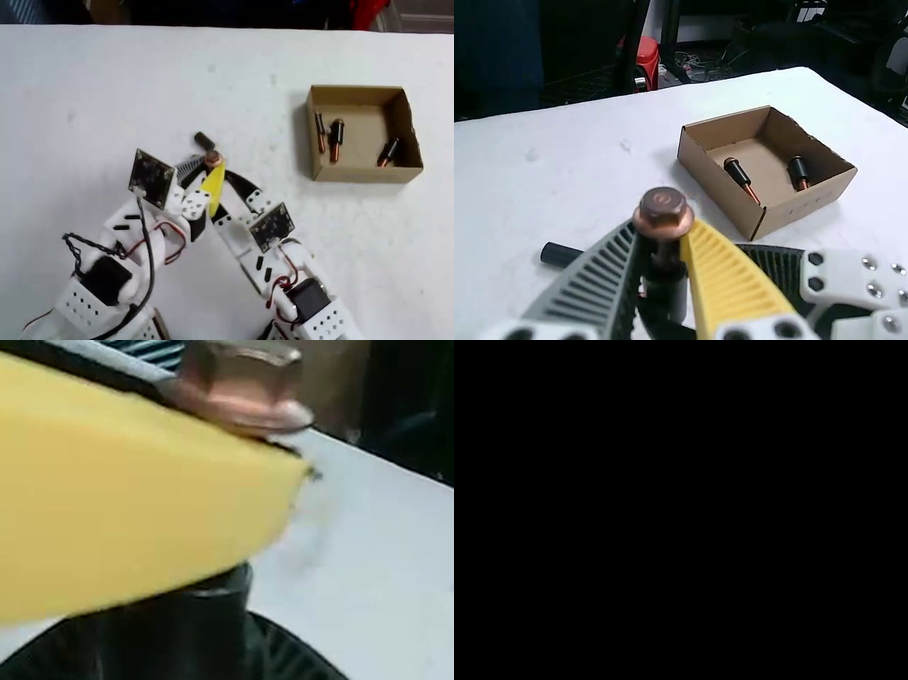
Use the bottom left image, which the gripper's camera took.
the spot at <378, 580> range from camera ... 375 mm
the spot at <33, 541> camera distance ... 71 mm
depth at the sleeve at <174, 672> ... 118 mm
